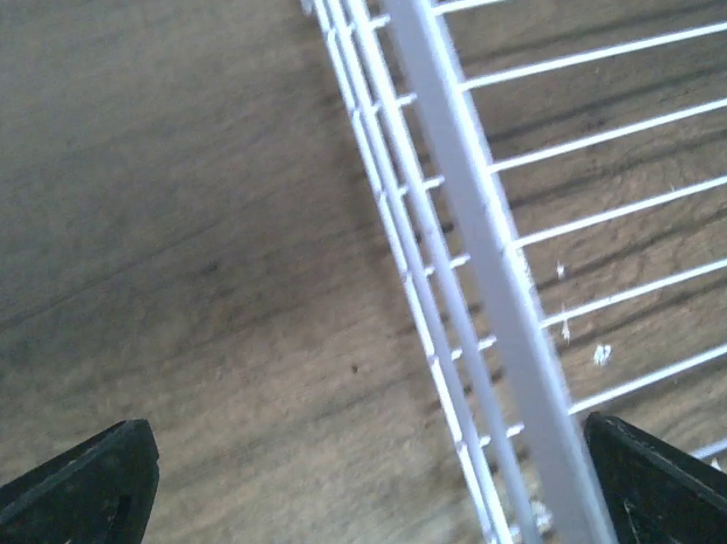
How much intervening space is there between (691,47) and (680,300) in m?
0.12

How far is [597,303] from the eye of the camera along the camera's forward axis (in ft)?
0.60

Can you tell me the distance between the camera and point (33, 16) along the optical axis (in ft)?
0.53

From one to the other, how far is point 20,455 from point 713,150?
29.2 centimetres

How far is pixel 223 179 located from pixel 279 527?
4.76 inches

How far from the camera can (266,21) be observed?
175 millimetres

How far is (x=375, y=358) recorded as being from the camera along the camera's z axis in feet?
0.54

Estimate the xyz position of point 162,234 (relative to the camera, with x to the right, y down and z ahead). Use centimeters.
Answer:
(-6.9, -1.3, 15.8)

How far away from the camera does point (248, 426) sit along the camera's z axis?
0.15 metres

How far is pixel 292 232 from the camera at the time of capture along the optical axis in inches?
6.51

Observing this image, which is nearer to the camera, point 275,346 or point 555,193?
point 275,346

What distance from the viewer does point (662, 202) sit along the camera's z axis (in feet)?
0.63

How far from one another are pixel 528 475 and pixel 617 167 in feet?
0.43

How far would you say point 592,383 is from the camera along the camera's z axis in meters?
0.18

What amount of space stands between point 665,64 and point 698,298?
10.5 cm

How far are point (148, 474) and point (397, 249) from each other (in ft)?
0.35

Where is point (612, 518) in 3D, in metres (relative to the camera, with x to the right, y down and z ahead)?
(0.046, 0.045, 0.082)

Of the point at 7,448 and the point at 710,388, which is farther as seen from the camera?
the point at 710,388

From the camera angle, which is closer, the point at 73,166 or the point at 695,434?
the point at 73,166

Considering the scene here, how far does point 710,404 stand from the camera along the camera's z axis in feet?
0.60

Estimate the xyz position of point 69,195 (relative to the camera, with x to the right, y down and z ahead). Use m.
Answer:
(-0.100, -0.026, 0.155)
